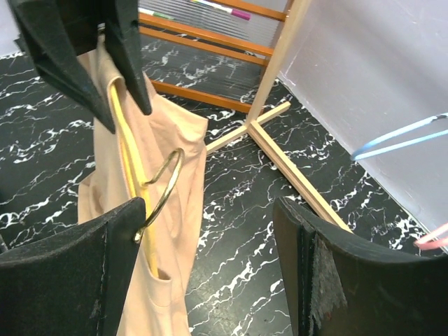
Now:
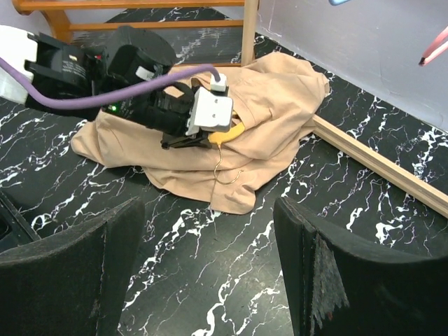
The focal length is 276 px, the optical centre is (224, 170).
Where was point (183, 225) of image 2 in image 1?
hidden
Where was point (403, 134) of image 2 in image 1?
[382, 216]
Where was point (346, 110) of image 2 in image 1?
[337, 178]
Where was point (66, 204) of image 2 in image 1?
[38, 208]
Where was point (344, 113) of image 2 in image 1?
[334, 181]
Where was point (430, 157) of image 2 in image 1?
[400, 246]
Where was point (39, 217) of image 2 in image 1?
[6, 215]
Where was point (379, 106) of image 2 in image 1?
[367, 183]
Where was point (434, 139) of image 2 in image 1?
[407, 229]
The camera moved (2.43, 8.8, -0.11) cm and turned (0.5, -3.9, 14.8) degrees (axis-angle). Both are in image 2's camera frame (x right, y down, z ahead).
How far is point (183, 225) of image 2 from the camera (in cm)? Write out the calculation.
In image 1: hidden, so can't triangulate
Estimated depth ≈ 50.1 cm
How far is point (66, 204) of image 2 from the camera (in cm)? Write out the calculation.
In image 1: (38, 208)
Lens distortion: small
With the camera's turn undone = (38, 208) rotated by (-0.5, 3.9, -14.8) degrees = (79, 251)
Disparity in y = 251 - 204 = 47 px
Pixels from centre = 251 - 170 = 81 px
Depth = (focal length × move down - pixels from centre × move ahead) / disparity = (276 × 8.8 - 81 × (-0.11)) / 47 = (2428.8 - (-8.91)) / 47 = 2437.71 / 47 = 51.9 cm
